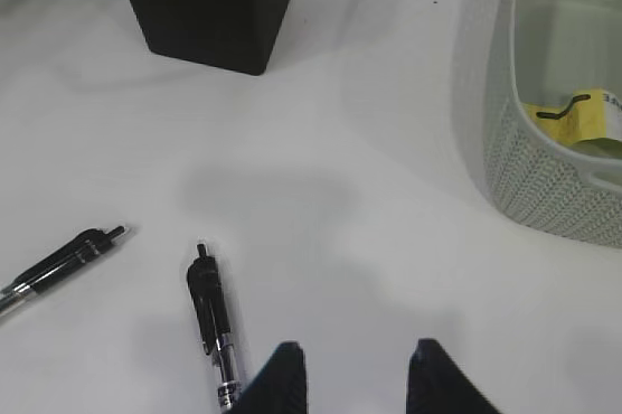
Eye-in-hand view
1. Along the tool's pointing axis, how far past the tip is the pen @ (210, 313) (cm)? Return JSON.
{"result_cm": 13.5}
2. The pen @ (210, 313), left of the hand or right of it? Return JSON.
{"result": "left"}
